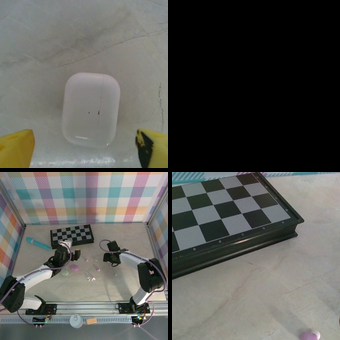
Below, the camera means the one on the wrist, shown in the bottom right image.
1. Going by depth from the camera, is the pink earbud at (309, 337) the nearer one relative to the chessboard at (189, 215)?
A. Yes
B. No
A
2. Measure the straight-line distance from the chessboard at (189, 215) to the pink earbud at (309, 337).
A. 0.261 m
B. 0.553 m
A
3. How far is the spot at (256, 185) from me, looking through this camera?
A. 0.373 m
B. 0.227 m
A
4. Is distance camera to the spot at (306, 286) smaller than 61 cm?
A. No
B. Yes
B
